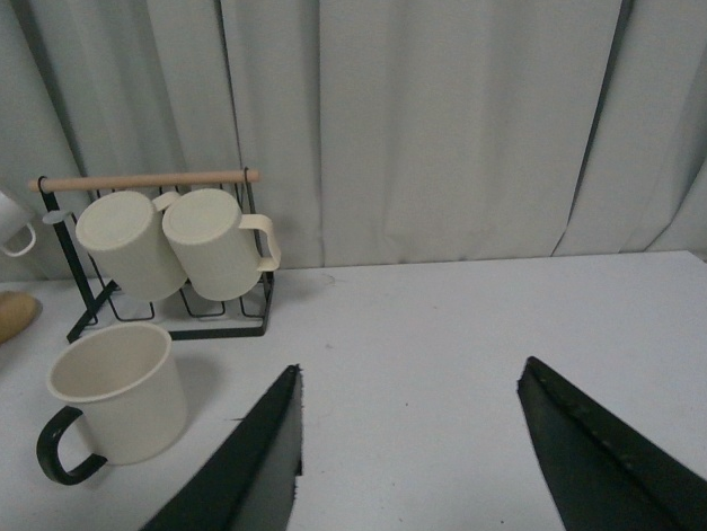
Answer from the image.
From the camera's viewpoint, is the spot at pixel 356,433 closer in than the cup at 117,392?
No
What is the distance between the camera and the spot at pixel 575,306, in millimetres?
That's 548 mm.
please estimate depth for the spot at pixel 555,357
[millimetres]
The spot at pixel 555,357 sits about 472 mm away.
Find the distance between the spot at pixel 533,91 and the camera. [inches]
I'd say 19.6 in.
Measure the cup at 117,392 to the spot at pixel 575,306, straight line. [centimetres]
The distance is about 50.0 cm.
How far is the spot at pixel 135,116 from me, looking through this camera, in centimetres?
I'd say 50.8 cm.
